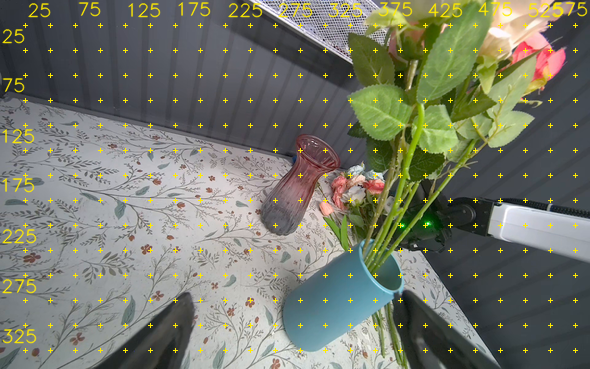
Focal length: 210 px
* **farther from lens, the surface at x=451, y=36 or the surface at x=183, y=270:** surface at x=183, y=270
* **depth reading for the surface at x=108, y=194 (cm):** 38.4
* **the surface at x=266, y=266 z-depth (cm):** 43.4
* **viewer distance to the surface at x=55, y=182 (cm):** 35.8
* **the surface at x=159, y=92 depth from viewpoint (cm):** 53.7
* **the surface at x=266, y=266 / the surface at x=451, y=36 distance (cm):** 42.3
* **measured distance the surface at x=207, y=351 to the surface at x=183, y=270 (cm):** 12.3
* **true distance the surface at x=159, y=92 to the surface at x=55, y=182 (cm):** 29.1
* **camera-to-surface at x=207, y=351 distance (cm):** 30.2
